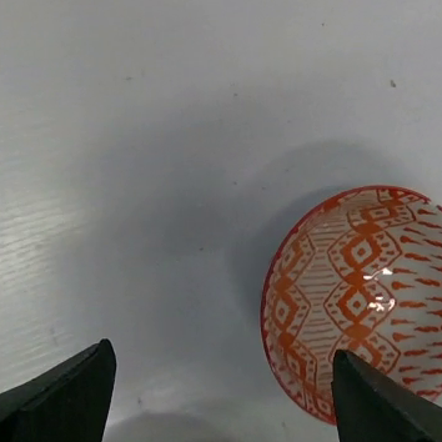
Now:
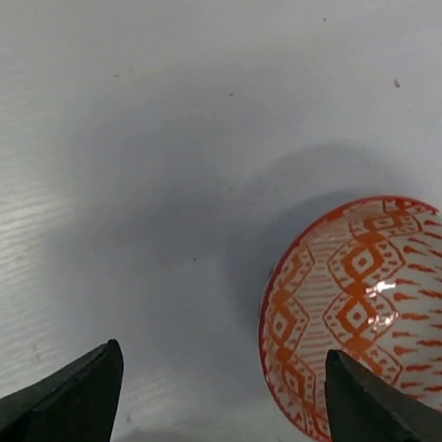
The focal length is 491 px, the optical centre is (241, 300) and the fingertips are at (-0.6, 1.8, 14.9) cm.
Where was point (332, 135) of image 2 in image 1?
[332, 132]
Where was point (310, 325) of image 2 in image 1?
[311, 312]
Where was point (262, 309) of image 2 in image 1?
[263, 291]
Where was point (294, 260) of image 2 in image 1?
[294, 248]
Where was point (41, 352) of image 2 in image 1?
[58, 336]
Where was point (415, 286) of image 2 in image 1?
[411, 275]
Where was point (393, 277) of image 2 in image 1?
[391, 266]
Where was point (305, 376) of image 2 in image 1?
[307, 360]
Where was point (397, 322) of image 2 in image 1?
[395, 310]
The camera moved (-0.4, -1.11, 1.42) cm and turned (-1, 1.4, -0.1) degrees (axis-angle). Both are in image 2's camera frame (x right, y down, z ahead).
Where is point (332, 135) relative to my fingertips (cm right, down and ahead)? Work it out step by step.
In image 1: (332, 132)
Lens distortion: small
With the camera's turn undone = (332, 132) rotated by (1, -1.4, 0.1) degrees = (320, 123)
Shift in x = 320 - 332 = -12 px
Pixels from centre = 320 - 241 = 79 px
Depth = (focal length * move right - pixels from centre * move ahead) / shift = (491 * (-0.4) - 79 * 1.42) / (-12) = (-196.4 - 112.18) / (-12) = -308.58 / (-12) = 25.7 cm
Right of the camera = (x - centre x) * depth / focal length = (332 - 241) * 25.7 / 491 = 4.8 cm
Down from the camera = (y - centre y) * depth / focal length = (135 - 300) * 25.7 / 491 = -8.6 cm
Offset = (right, down, depth) - fingertips = (4.8, -8.6, 25.7) - (-0.6, 1.8, 14.9) = (5.4, -10.4, 10.8) cm
Between the fingers? no
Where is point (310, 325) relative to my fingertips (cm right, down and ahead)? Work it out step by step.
In image 1: (311, 312)
Lens distortion: small
With the camera's turn undone = (311, 312) rotated by (1, -1.4, 0.1) degrees = (299, 304)
Shift in y = 304 - 325 = -21 px
Pixels from centre = 304 - 300 = 4 px
Depth = (focal length * move down - pixels from centre * move ahead) / shift = (491 * (-1.11) - 4 * 1.42) / (-21) = (-545.01 - 5.68) / (-21) = -550.69 / (-21) = 26.2 cm
Right of the camera = (x - centre x) * depth / focal length = (310 - 241) * 26.2 / 491 = 3.7 cm
Down from the camera = (y - centre y) * depth / focal length = (325 - 300) * 26.2 / 491 = 1.3 cm
Offset = (right, down, depth) - fingertips = (3.7, 1.3, 26.2) - (-0.6, 1.8, 14.9) = (4.3, -0.5, 11.3) cm
Between the fingers? no
